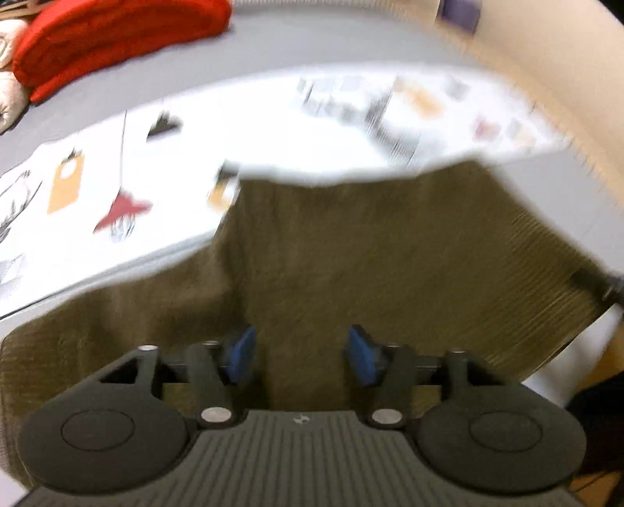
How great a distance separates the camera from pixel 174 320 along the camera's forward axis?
6.99 inches

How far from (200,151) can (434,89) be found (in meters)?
0.481

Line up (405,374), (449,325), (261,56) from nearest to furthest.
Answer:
(405,374) < (449,325) < (261,56)

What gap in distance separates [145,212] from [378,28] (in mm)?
928

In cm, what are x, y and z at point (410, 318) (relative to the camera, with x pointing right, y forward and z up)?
(7.5, 19.5, -4.0)

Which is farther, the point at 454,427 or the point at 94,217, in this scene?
the point at 94,217

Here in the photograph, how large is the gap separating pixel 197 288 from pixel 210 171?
0.169 metres

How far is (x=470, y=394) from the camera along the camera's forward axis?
0.063m

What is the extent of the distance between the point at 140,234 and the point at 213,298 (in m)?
0.133

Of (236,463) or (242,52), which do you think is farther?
(242,52)

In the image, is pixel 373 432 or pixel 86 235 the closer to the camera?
pixel 373 432

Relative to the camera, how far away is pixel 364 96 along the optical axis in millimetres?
422

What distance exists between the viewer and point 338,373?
17.6 centimetres

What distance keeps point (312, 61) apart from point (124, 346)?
57.2 cm

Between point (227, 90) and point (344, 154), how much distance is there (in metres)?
0.235

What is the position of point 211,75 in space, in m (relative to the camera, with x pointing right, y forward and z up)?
(-0.167, 0.428, 0.337)

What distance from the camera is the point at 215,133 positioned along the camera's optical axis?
0.338m

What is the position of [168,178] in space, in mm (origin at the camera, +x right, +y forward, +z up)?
(-153, 294, 95)

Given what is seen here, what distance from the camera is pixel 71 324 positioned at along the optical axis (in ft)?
0.526

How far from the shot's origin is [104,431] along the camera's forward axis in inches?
1.78

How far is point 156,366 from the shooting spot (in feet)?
0.264

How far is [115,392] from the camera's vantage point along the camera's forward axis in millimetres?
60

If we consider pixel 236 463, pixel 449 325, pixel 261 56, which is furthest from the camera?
pixel 261 56
